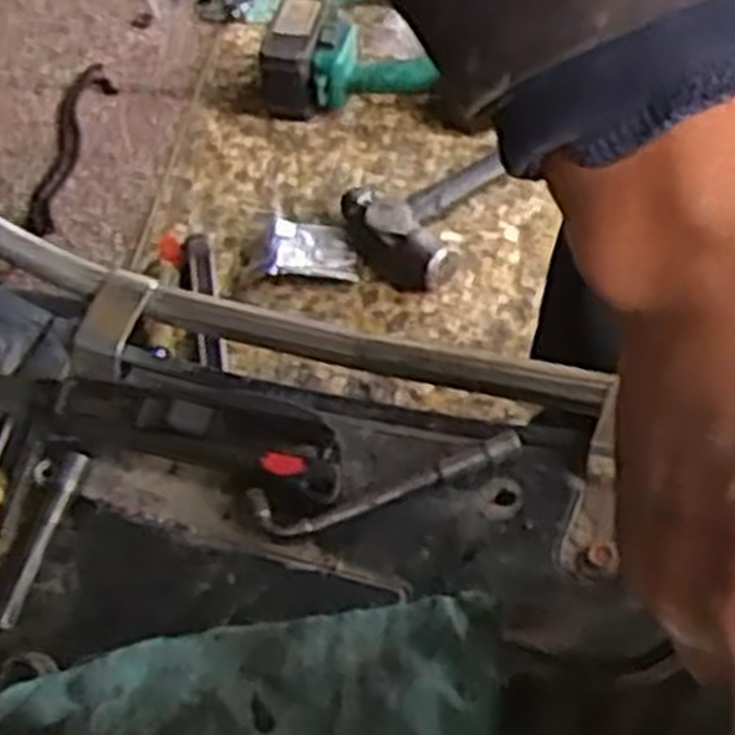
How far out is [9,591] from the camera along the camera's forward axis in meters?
0.453

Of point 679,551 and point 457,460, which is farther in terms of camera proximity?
point 457,460

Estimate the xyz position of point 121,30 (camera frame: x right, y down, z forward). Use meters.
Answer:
(-0.280, -0.385, 1.296)

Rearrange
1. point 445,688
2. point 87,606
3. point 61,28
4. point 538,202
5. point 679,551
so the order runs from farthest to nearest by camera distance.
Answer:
point 61,28
point 538,202
point 87,606
point 445,688
point 679,551

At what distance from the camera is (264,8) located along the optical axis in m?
1.289

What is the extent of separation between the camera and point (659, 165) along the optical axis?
205 millimetres

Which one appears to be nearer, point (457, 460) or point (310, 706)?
point (310, 706)

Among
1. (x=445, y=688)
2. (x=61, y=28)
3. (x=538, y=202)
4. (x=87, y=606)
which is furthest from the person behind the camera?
(x=61, y=28)

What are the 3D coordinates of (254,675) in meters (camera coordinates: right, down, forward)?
(-0.041, 0.113, 0.414)

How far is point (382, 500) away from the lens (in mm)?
456

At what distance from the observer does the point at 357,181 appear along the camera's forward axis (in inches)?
42.53

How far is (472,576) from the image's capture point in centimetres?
42.9

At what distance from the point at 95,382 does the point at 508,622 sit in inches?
8.53

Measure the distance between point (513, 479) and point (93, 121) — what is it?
862 mm

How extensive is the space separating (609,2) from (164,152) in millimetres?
979

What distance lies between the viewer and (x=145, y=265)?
103.5cm

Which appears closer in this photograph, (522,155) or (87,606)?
(522,155)

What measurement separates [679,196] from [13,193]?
1002 mm

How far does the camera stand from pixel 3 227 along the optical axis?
563 millimetres

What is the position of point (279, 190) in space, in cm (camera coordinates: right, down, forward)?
(-8.5, -17.0, 108.4)

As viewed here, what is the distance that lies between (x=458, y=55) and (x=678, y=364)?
7.6 centimetres

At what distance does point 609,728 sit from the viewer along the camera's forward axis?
441 mm

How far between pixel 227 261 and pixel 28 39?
0.472 meters
